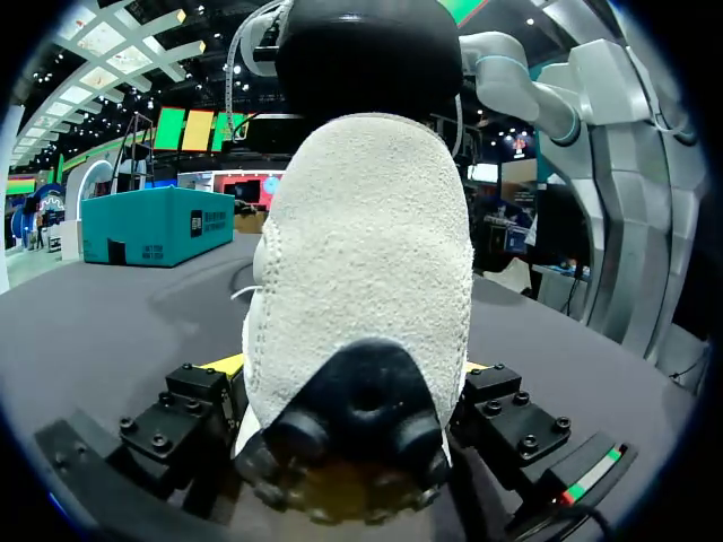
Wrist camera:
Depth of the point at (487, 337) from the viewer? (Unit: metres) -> 0.202 m
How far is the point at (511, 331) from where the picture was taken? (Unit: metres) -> 0.212 m
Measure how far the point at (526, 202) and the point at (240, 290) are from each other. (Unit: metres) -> 4.814 m
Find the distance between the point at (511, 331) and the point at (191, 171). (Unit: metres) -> 6.141 m
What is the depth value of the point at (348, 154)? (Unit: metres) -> 0.060 m
